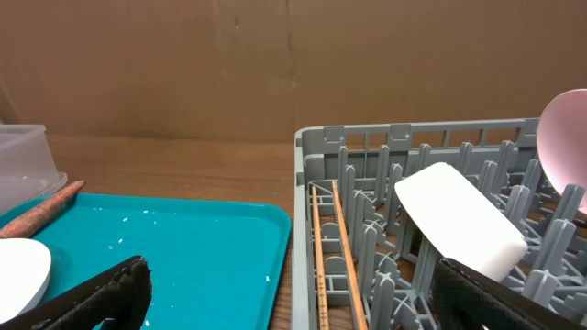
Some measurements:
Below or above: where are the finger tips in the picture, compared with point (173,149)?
below
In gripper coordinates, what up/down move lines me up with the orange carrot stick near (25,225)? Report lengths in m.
0.158 metres down
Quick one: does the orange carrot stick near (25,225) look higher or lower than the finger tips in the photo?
higher
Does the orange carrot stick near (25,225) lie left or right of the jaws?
left
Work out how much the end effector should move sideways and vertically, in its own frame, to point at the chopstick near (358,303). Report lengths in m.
0.054 metres right; 0.131 metres down
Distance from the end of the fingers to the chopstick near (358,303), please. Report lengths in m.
0.173 metres
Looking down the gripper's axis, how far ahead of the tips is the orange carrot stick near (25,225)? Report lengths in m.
0.238 metres
